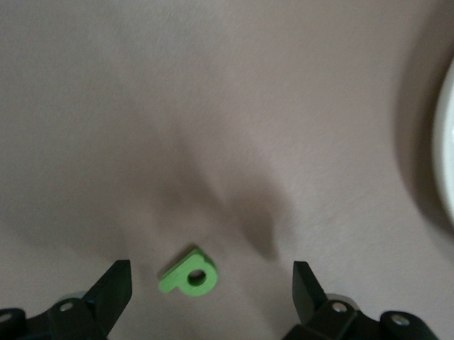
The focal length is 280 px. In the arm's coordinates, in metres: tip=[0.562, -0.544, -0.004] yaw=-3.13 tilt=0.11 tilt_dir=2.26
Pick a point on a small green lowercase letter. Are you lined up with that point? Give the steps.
Small green lowercase letter: at (188, 272)
Where the gripper would land: (212, 276)
Gap right in the picture ~ -0.013 m
Gap up in the picture ~ 0.006 m
Picture right, in the arm's axes = (cos(yaw), sin(yaw)) = (cos(-3.13), sin(-3.13)) = (-1.000, -0.012)
Picture up, in the arm's axes = (-sin(yaw), cos(yaw)) = (0.012, -1.000)
Move = gap right * picture right + gap up * picture up = -0.013 * (-1.000, -0.012) + 0.006 * (0.012, -1.000) = (0.013, -0.006) m
Goal = tip + move = (0.562, -0.544) + (0.013, -0.006) = (0.575, -0.550) m
Distance to move = sqrt(0.013**2 + (-0.006)**2) = 0.014 m
Lined up (within 0.02 m)? 0.014 < 0.02, so yes
